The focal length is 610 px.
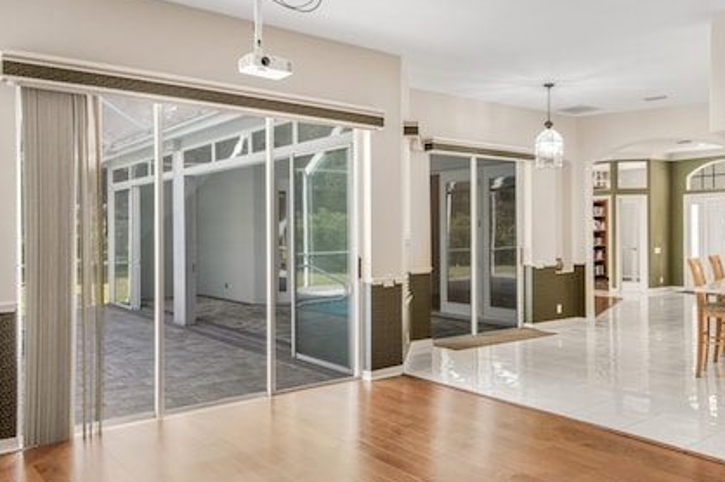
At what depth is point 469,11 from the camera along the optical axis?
15.8 feet

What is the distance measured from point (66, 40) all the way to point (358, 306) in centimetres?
319

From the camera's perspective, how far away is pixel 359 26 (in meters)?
5.18

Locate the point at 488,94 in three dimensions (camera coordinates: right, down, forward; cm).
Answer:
(161, -186, 767)

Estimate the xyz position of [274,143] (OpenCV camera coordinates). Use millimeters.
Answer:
(-762, -867, 5499)

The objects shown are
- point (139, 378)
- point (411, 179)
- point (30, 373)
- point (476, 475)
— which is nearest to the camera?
point (476, 475)

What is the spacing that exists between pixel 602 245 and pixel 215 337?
10146 mm

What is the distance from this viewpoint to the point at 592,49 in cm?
573

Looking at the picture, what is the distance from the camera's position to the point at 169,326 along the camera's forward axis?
560cm

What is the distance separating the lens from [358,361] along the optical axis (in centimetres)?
592

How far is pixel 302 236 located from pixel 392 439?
7.87ft

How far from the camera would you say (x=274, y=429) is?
439 cm

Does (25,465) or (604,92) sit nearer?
(25,465)

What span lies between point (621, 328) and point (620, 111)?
10.3 feet

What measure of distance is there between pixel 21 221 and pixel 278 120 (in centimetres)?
214

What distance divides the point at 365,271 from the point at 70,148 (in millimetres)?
2743

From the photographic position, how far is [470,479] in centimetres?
337

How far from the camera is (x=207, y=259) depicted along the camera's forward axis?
5564 millimetres

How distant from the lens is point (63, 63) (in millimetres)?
4168

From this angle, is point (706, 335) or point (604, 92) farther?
point (604, 92)

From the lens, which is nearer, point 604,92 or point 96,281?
point 96,281

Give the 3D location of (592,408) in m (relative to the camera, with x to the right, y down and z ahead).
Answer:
(1.81, 1.32, 4.63)

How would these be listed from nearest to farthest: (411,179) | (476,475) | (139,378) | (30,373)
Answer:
(476,475) → (30,373) → (139,378) → (411,179)
